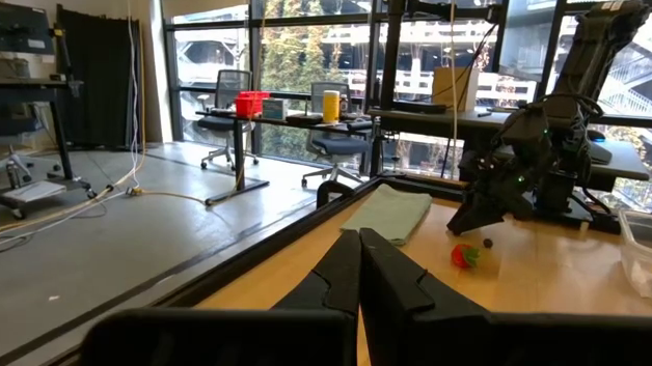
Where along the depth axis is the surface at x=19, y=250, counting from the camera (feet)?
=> Roughly 5.8 feet.
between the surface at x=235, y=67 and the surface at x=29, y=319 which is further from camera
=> The surface at x=235, y=67.
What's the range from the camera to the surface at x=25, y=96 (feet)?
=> Roughly 7.3 feet.
